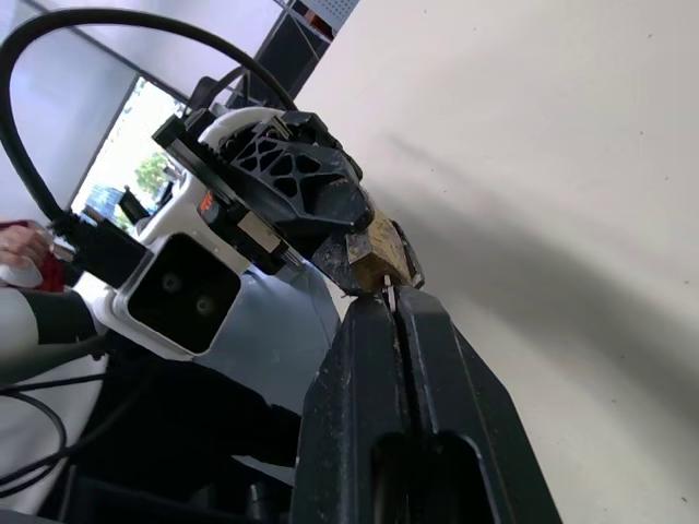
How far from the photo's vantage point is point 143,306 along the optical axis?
0.16m

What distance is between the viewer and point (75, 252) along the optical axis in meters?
0.16

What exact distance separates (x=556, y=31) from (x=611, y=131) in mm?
92

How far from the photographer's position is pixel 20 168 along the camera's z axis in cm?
14.2

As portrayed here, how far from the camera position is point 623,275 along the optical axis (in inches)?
6.23

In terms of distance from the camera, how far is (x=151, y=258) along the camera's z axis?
16.2 centimetres

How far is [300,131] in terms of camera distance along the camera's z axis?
157 millimetres

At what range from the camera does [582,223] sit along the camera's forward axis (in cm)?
18.0

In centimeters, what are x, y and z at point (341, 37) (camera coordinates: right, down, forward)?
(-0.4, -35.2, 67.3)

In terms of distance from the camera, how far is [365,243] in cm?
10.1

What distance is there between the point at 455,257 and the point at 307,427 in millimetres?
182

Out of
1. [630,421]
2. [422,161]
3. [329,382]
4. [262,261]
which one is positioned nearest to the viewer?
[329,382]

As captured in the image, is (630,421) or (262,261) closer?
(630,421)

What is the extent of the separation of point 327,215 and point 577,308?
115 mm

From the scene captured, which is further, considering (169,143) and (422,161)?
(422,161)

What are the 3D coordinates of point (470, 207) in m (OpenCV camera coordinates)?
(0.069, -0.030, 0.237)

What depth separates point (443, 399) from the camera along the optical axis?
0.06 metres

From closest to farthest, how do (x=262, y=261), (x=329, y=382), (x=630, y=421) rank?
(x=329, y=382) < (x=630, y=421) < (x=262, y=261)

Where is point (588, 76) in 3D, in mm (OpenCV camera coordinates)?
(120, -91, 210)

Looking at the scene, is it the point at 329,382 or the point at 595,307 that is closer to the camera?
the point at 329,382

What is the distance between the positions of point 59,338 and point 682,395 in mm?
344

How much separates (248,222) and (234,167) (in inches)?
1.00
